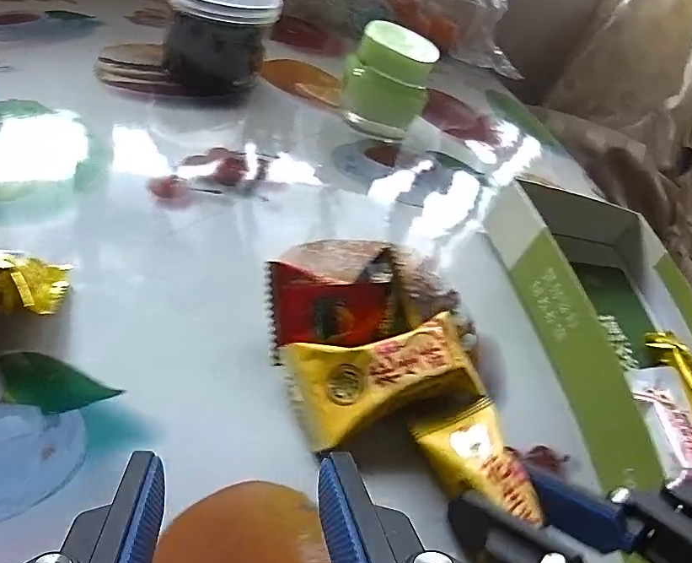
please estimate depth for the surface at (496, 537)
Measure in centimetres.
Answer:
About 14.6 cm.
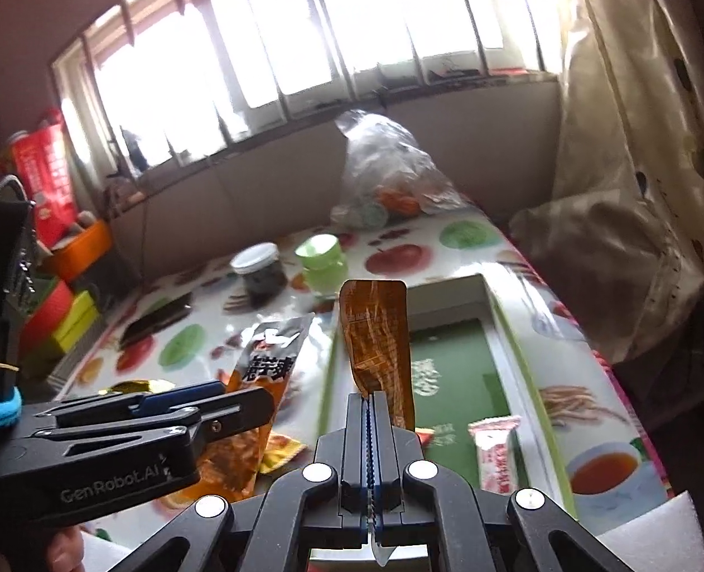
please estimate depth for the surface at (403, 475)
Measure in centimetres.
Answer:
About 7.4 cm.
